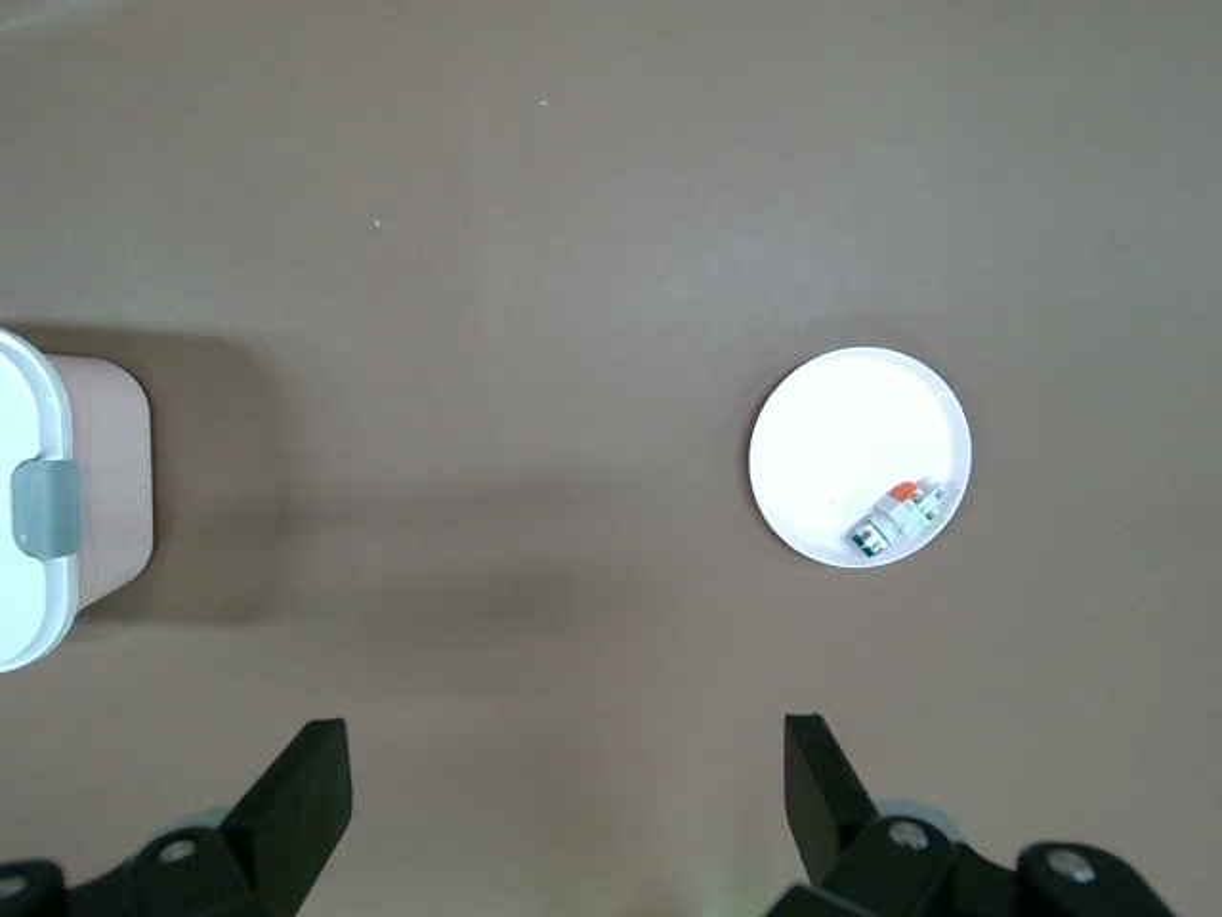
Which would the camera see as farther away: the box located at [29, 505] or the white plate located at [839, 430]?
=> the white plate
